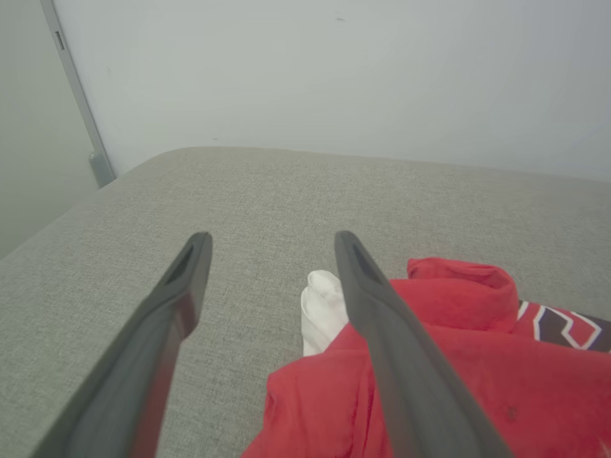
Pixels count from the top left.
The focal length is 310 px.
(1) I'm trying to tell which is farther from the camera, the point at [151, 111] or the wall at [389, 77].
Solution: The point at [151, 111].
